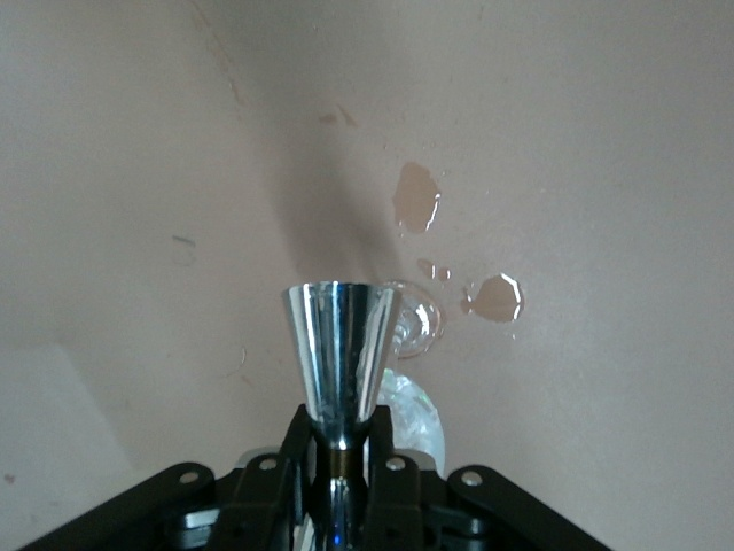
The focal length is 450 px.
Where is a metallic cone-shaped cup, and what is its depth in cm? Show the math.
Position in the image: (342, 321)
Edge pixels: (331, 447), (342, 284)
Size in pixels = √((342 - 331)² + (447 - 284)²) = 163 px
Actual size ≈ 5.0 cm
Depth = focal length × actual size / size in pixels = 450 × 5.0 / 163 = 13.8 cm
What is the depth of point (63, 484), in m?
0.518
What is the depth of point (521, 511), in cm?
9.7
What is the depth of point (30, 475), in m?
0.520
